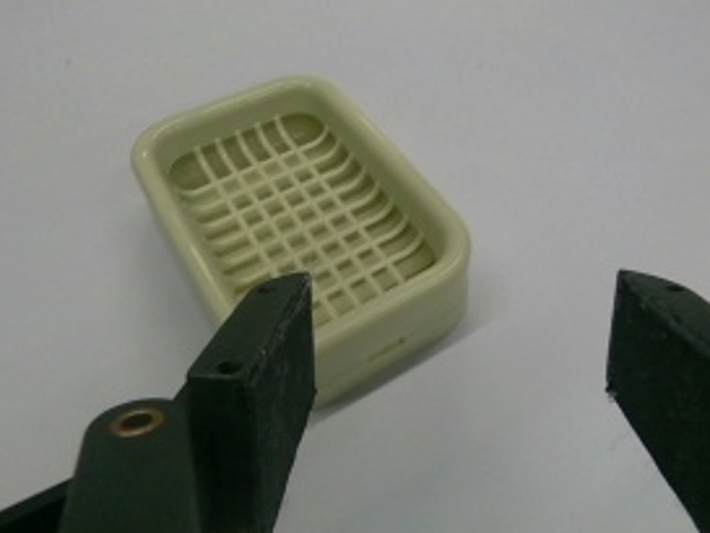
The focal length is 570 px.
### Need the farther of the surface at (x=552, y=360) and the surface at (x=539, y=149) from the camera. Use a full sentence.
Of the pair the surface at (x=552, y=360) and the surface at (x=539, y=149), the one farther out is the surface at (x=539, y=149).

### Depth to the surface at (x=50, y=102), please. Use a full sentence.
Seen from the camera, the surface at (x=50, y=102) lies at a depth of 28.7cm.

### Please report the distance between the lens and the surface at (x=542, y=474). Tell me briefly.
The surface at (x=542, y=474) appears at a camera distance of 16.5cm.

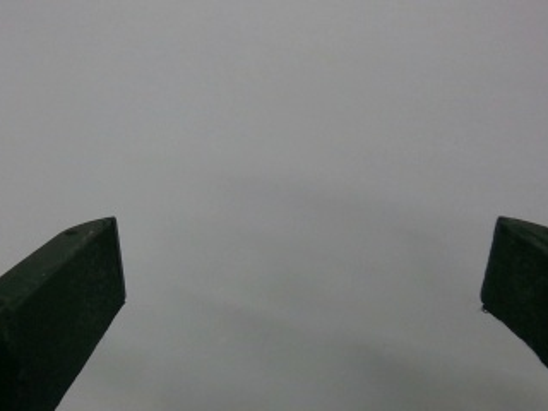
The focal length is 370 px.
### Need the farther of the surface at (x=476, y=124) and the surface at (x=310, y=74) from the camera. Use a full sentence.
Of the pair the surface at (x=476, y=124) and the surface at (x=310, y=74), the one farther out is the surface at (x=310, y=74).

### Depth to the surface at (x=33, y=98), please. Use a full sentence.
Seen from the camera, the surface at (x=33, y=98) lies at a depth of 21.1cm.

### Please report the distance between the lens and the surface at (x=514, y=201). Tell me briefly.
The surface at (x=514, y=201) appears at a camera distance of 16.4cm.

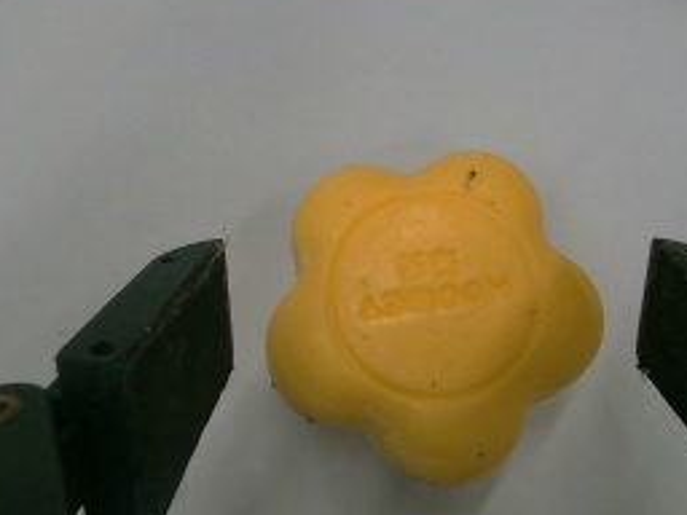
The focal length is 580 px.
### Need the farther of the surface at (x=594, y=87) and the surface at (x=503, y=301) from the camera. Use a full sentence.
Of the pair the surface at (x=594, y=87) and the surface at (x=503, y=301), the one farther out is the surface at (x=594, y=87).

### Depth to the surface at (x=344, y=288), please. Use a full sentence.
Seen from the camera, the surface at (x=344, y=288) lies at a depth of 10.5cm.

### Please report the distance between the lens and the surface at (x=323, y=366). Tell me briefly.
The surface at (x=323, y=366) appears at a camera distance of 10.4cm.

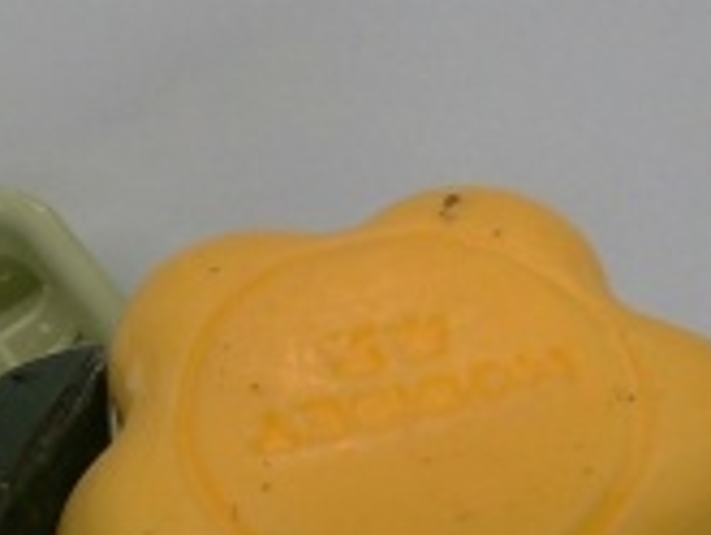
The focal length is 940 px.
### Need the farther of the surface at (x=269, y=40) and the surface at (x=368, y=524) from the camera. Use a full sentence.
Of the pair the surface at (x=269, y=40) and the surface at (x=368, y=524), the one farther out is the surface at (x=269, y=40).

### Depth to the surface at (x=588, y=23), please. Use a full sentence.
Seen from the camera, the surface at (x=588, y=23) lies at a depth of 25.6cm.

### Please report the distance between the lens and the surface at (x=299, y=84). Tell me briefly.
The surface at (x=299, y=84) appears at a camera distance of 24.6cm.

